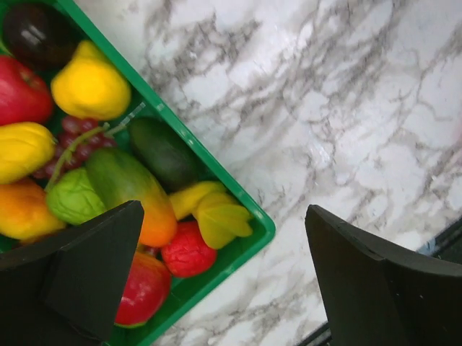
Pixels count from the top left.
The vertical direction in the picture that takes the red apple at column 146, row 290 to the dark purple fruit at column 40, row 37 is up.
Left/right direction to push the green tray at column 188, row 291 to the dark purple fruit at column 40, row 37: left.
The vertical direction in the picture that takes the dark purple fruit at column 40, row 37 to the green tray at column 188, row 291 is down.
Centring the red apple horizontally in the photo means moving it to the right.
